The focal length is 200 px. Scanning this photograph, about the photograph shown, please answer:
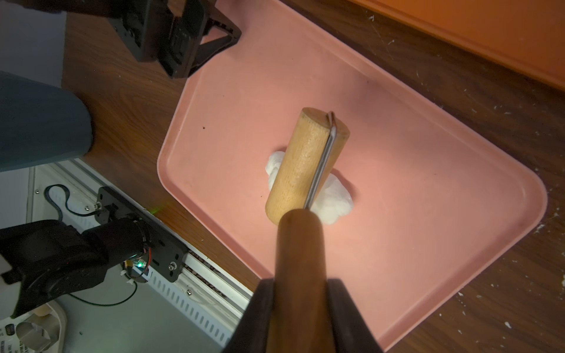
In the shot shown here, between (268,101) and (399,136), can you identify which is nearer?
(399,136)

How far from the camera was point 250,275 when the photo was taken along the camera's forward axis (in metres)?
0.293

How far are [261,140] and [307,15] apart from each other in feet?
0.459

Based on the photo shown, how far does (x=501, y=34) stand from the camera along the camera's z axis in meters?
0.169

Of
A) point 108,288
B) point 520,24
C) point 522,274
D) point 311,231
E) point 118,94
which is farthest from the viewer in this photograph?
point 108,288

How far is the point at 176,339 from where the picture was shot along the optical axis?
36.4 centimetres

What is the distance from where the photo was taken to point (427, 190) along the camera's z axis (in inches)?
8.16

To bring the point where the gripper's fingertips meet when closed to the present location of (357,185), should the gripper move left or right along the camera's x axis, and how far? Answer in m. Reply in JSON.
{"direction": "right", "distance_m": 0.079}

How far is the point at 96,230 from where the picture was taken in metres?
0.291

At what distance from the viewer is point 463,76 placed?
7.34 inches

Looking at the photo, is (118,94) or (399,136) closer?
(399,136)

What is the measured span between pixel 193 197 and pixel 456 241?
1.093 ft

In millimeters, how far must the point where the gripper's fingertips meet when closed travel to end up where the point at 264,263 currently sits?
198

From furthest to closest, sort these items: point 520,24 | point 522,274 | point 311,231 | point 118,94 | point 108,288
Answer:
point 108,288 > point 118,94 > point 522,274 > point 520,24 > point 311,231

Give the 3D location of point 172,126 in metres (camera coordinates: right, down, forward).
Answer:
(-0.166, -0.068, 0.285)

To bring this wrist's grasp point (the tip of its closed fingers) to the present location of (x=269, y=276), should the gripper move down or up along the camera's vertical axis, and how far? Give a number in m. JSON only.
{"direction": "down", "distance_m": 0.079}

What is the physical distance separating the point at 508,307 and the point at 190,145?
1.349ft

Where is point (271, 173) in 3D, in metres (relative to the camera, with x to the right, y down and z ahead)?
(-0.020, -0.004, 0.247)

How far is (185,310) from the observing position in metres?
0.348

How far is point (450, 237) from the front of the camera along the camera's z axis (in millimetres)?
207

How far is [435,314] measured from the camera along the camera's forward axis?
22.2cm

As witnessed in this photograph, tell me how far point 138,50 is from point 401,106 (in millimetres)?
249

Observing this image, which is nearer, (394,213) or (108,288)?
(394,213)

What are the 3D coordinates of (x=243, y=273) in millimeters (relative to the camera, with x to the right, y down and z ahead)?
(-67, 135, 296)

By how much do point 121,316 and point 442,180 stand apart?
593 mm

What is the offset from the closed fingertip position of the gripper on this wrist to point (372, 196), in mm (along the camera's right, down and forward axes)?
(95, -31, 128)

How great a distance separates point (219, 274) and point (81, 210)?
0.325 metres
